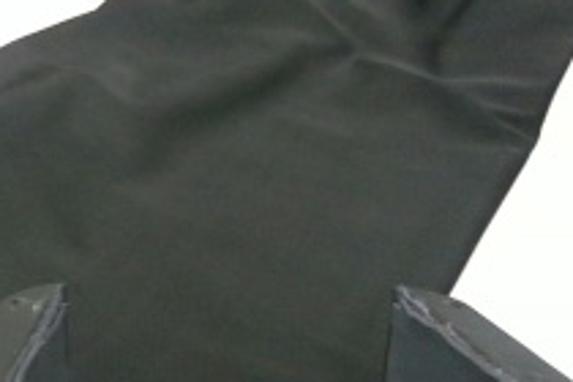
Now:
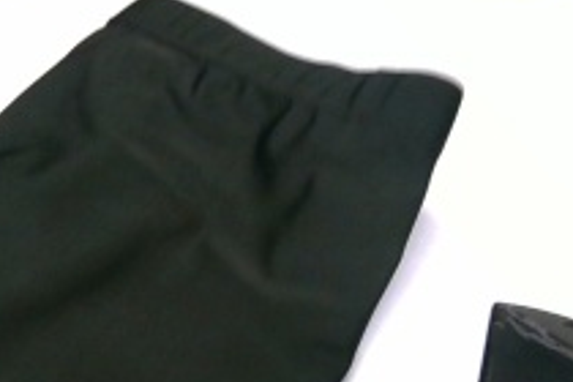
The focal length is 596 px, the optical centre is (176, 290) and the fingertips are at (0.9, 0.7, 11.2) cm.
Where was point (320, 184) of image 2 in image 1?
out of view
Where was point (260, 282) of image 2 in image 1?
[428, 80]
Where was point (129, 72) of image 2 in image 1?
out of view
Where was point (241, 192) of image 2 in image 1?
[396, 9]
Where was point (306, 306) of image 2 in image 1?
[481, 95]
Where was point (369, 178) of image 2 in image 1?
out of view
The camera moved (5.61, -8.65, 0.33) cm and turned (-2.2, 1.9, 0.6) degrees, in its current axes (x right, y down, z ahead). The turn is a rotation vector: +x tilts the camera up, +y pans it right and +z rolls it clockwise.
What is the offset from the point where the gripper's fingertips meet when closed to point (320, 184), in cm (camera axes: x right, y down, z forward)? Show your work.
In image 1: out of view, so can't triangulate
Estimated depth ≈ 22.8 cm
Right of the camera = (x - centre x) * depth / focal length = (320 - 176) * 22.8 / 596 = 5.5 cm
Down from the camera = (y - centre y) * depth / focal length = (184 - 290) * 22.8 / 596 = -4.1 cm
From the fingertips = (right, down, depth) - fingertips = (5.5, -4.1, 22.8) - (0.9, 0.7, 11.2) = (4.6, -4.8, 11.6) cm
Between the fingers? no
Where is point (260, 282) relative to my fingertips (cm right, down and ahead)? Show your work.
In image 1: (428, 80)
Lens distortion: small
Corrected for the turn = (428, 80) rotated by (2.2, -1.9, -0.6) degrees = (406, 54)
Shift in y = 54 - 282 = -228 px
Pixels from centre = 54 - 290 = -236 px
Depth = (focal length * move down - pixels from centre * move ahead) / shift = (596 * (-8.65) - (-236) * 0.33) / (-228) = (-5155.4 - (-77.88)) / (-228) = -5077.52 / (-228) = 22.3 cm
Right of the camera = (x - centre x) * depth / focal length = (260 - 176) * 22.3 / 596 = 3.1 cm
Down from the camera = (y - centre y) * depth / focal length = (282 - 290) * 22.3 / 596 = -0.3 cm
From the fingertips = (right, down, depth) - fingertips = (3.1, -0.3, 22.3) - (0.9, 0.7, 11.2) = (2.2, -1.0, 11.1) cm
Between the fingers? no
